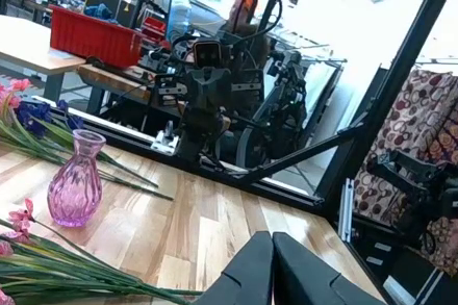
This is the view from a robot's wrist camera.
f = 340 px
[INFO] end effector lateral offset to the pink vase at column 76, row 188 (mm; count left as positive): 208
[INFO] end effector to the pink vase at column 76, row 188 axial (mm): 275
